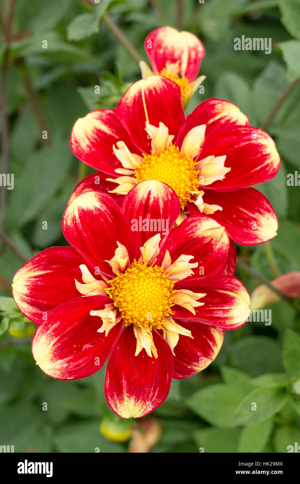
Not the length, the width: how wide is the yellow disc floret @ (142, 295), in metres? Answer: 0.03 m
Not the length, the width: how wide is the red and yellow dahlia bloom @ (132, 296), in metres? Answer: 0.10 m
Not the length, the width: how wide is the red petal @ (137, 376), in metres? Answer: 0.03 m
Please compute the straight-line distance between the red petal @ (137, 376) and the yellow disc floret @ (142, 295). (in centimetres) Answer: 3 cm
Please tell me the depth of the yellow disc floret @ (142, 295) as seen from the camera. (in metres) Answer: 0.28 m
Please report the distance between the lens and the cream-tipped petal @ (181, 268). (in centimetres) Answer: 28 cm
